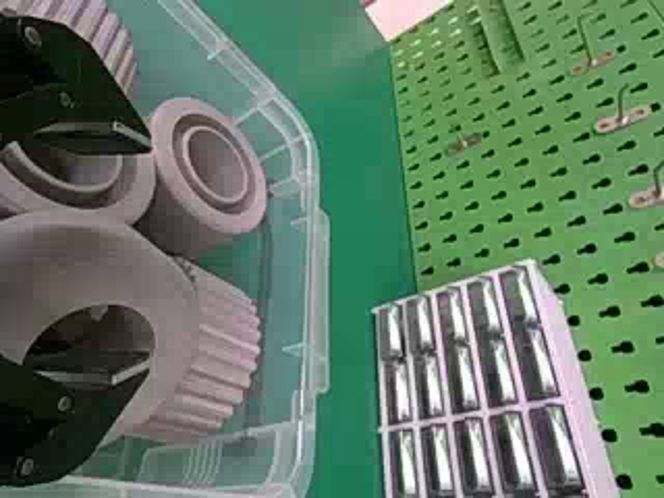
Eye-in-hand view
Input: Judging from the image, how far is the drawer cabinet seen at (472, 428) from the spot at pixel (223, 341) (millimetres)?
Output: 335 mm.
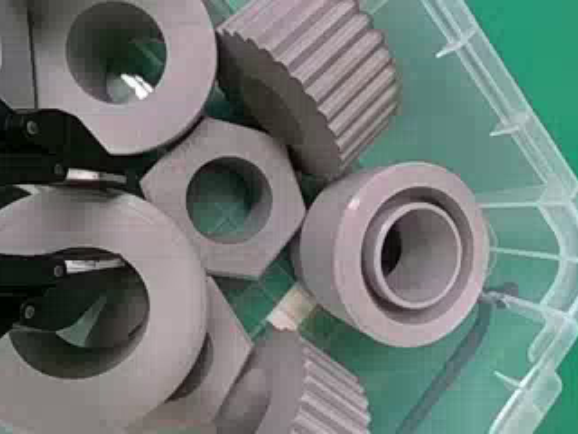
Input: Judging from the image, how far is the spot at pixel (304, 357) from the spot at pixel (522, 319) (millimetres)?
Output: 122 mm.
